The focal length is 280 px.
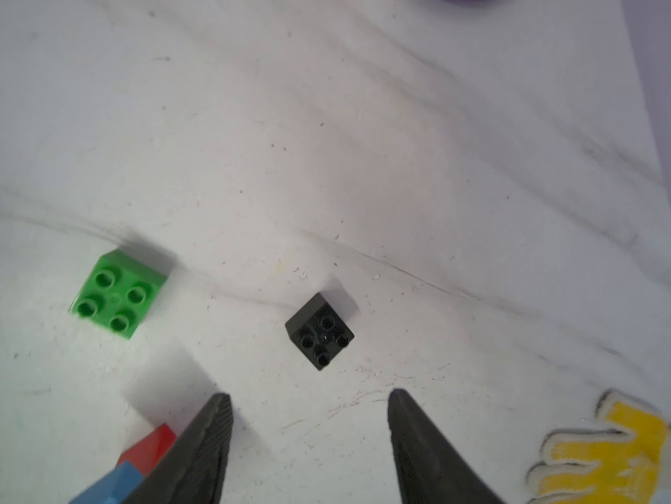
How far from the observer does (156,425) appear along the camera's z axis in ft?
0.56

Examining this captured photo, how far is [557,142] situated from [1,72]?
14.21 inches

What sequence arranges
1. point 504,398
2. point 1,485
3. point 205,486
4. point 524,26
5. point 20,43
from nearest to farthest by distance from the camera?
1. point 205,486
2. point 20,43
3. point 1,485
4. point 524,26
5. point 504,398

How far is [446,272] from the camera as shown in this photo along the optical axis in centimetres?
23.0

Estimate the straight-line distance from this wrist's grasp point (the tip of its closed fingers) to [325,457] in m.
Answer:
0.16

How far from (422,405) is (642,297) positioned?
0.849ft

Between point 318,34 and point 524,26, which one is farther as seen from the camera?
point 524,26

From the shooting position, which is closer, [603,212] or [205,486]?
[205,486]

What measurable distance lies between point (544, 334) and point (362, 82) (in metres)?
0.26

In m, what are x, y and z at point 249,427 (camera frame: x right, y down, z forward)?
(-0.061, 0.115, 0.195)

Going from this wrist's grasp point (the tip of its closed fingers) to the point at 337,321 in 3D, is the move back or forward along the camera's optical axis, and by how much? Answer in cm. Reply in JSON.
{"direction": "forward", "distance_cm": 8.8}

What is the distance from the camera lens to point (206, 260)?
166 millimetres

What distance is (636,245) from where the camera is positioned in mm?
302

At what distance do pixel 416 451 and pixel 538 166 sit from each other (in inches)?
9.61

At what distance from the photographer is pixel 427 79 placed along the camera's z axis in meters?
0.20

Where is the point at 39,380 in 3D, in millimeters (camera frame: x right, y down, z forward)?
(-168, 68, 145)

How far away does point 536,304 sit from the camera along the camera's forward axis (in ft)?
0.89

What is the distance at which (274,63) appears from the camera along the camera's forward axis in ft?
0.53

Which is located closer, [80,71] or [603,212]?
[80,71]

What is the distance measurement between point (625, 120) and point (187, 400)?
0.41 m

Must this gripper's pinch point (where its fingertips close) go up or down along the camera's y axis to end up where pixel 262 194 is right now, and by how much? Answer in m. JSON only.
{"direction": "up", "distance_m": 0.082}

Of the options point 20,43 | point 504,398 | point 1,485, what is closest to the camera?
point 20,43

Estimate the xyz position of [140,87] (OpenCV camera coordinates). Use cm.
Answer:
(-10.4, -8.2, 13.9)

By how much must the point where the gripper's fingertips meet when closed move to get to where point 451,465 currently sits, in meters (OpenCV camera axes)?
(0.035, -0.004, -0.027)

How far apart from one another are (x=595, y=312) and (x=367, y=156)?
276 mm

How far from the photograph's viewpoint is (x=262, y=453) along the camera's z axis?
202mm

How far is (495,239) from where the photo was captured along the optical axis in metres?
0.24
